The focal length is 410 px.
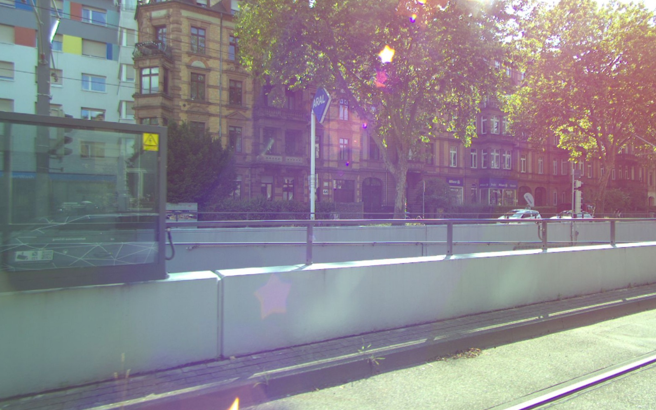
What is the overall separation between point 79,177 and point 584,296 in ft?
21.9

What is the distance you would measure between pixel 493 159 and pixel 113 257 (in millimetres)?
44011

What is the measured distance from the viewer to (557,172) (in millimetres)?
53955

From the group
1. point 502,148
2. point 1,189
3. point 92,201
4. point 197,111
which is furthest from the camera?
point 502,148

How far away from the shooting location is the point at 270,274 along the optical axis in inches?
477

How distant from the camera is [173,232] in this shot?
430 inches

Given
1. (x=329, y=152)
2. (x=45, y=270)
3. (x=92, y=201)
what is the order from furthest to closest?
1. (x=329, y=152)
2. (x=45, y=270)
3. (x=92, y=201)

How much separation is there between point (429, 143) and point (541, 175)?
776 inches

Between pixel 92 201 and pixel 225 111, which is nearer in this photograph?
pixel 92 201

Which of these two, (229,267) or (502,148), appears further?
(502,148)

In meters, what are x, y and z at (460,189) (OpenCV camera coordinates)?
(14.66, -1.65, 44.96)

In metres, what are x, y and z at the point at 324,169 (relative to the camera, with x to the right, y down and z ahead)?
(-0.30, -3.07, 36.13)

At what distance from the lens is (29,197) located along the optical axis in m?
2.75

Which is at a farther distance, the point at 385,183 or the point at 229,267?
the point at 385,183

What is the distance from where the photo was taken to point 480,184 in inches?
1791

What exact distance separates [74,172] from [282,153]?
29940mm

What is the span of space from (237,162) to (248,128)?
2.89 metres

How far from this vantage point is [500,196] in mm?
46114

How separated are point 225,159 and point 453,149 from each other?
27856 millimetres

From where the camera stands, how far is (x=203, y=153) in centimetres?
2492

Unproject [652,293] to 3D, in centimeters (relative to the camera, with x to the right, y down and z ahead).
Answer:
(522, 137, 654)

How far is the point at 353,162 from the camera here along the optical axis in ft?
123

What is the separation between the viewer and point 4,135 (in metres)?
2.79
